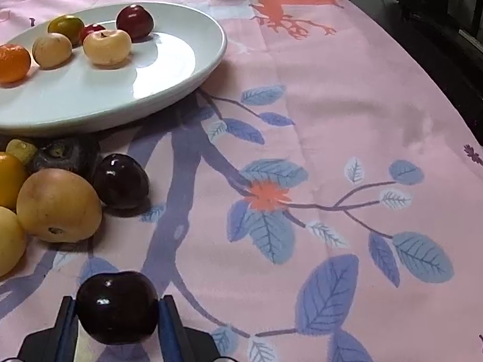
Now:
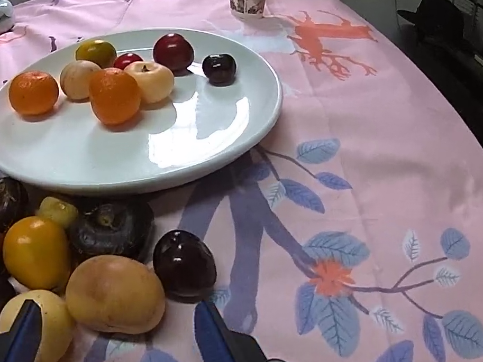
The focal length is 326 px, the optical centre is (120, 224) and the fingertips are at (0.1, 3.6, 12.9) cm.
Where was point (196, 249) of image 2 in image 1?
[131, 169]
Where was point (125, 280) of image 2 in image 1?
[60, 183]
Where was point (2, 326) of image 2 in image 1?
out of view
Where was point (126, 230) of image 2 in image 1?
[72, 157]
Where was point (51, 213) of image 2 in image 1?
[14, 152]
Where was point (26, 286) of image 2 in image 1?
out of view
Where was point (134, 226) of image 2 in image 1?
[79, 155]
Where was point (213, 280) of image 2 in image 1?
[146, 195]
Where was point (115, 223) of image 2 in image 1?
[65, 153]
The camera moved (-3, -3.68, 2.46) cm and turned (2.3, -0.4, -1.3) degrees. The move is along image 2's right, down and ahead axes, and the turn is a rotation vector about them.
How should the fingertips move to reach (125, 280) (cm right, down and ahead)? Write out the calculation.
In image 1: (60, 183)
Lens distortion: small
Corrected for the turn = (60, 183) rotated by (-2.3, 0.4, 1.3) degrees = (63, 195)
Parallax in y = 195 - 280 = -85 px
Pixels from centre = 195 - 224 = -29 px
Depth = (focal length * move down - pixels from centre * move ahead) / parallax = (326 * (-3.68) - (-29) * 2.46) / (-85) = (-1199.68 - (-71.34)) / (-85) = -1128.34 / (-85) = 13.3 cm
Right of the camera = (x - centre x) * depth / focal length = (125 - 120) * 13.3 / 326 = 0.2 cm
Down from the camera = (y - centre y) * depth / focal length = (280 - 224) * 13.3 / 326 = 2.3 cm
From the fingertips = (right, down, depth) - fingertips = (0.2, 2.3, 13.3) - (0.1, 3.6, 12.9) = (0.1, -1.3, 0.4) cm
Between the fingers? maybe
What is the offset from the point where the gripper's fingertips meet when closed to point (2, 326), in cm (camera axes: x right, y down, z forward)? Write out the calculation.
In image 1: out of view, so can't triangulate
Estimated depth ~ 14.1 cm
Right of the camera ~ -5.5 cm
Down from the camera ~ 4.8 cm
From the fingertips = (right, down, depth) - fingertips = (-5.5, 4.8, 14.1) - (0.1, 3.6, 12.9) = (-5.6, 1.2, 1.2) cm
Between the fingers? no
